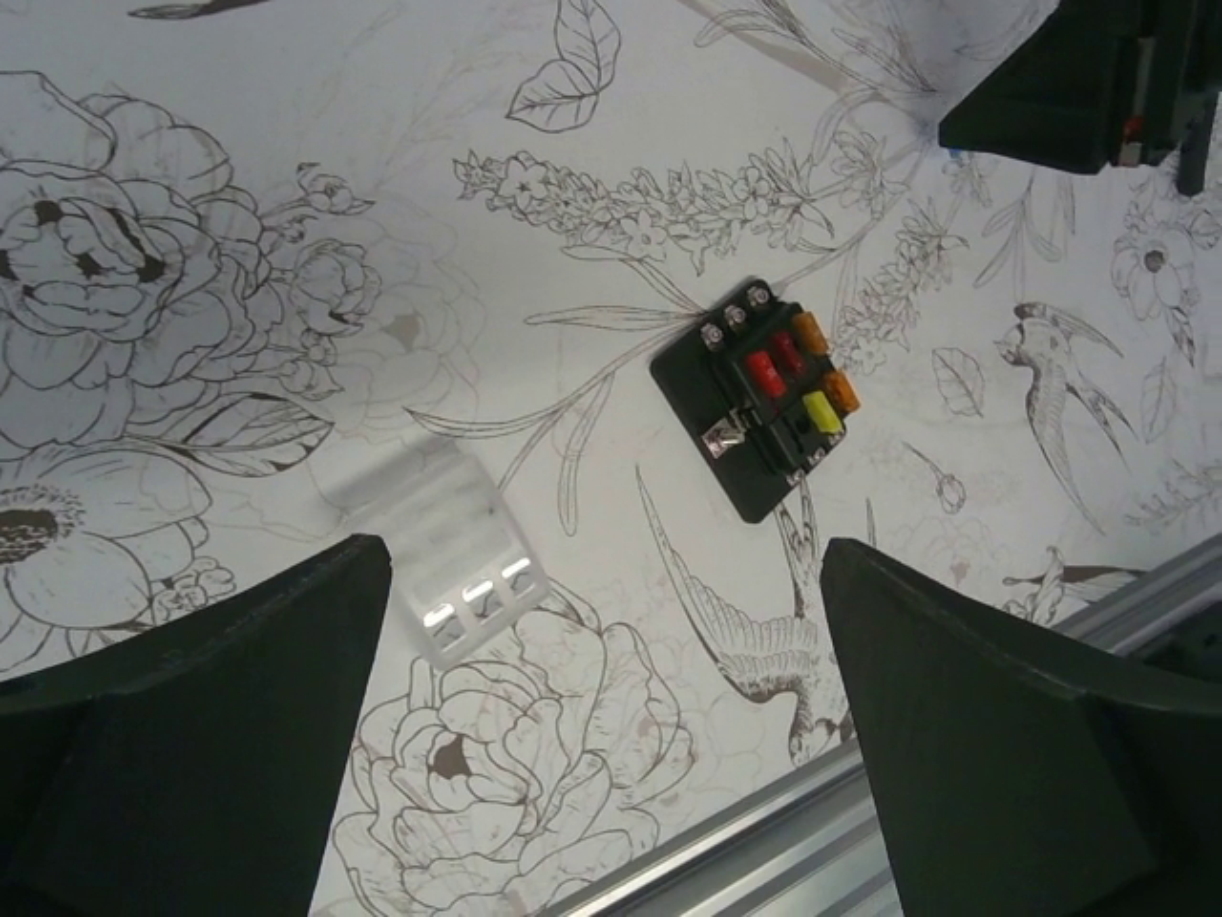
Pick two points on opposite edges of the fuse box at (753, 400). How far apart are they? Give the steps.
True size ≈ 7.0 cm
Endpoints: (693, 441), (827, 352)
Size in pixels = √((827 - 693)² + (441 - 352)²) = 161 px
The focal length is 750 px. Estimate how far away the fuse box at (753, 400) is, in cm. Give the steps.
Distance = focal length · true size / size in pixels = 750 · 7.0 / 161 = 32.6 cm
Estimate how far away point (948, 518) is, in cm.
38.8
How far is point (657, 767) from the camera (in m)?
0.307
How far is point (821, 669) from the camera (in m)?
0.349
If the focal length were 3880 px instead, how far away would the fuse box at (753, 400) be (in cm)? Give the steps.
Distance = focal length · true size / size in pixels = 3880 · 7.0 / 161 = 168.7 cm
